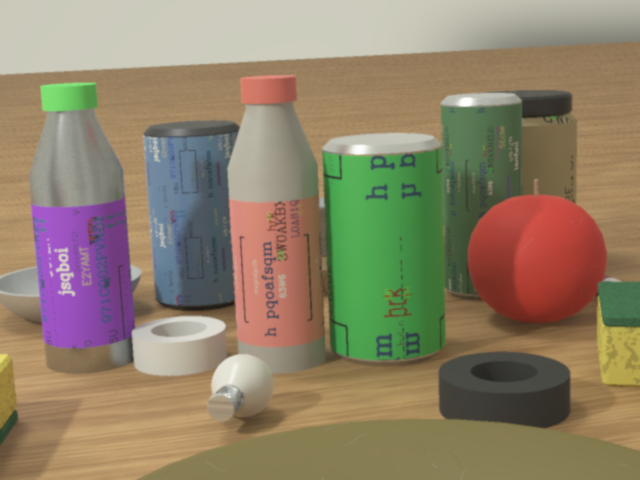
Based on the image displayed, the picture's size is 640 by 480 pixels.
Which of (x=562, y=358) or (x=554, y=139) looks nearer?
(x=562, y=358)

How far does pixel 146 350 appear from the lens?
1.985 ft

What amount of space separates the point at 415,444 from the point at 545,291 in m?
0.216

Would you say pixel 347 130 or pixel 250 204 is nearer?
pixel 250 204

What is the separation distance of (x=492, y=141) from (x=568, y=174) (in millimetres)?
112

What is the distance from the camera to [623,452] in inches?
16.65

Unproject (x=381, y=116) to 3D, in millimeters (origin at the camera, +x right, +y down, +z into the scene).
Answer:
(116, -233, 2076)

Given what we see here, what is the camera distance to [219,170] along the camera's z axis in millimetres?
718

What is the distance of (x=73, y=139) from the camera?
0.595m

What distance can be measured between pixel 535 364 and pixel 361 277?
108 millimetres

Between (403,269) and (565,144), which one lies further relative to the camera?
(565,144)

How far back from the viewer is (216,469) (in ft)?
1.411

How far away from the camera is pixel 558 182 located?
30.95 inches

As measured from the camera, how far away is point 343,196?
0.589m

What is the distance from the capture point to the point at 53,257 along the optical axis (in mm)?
602

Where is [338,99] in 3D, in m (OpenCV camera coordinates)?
(0.043, -0.325, 2.543)

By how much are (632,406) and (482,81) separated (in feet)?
8.224
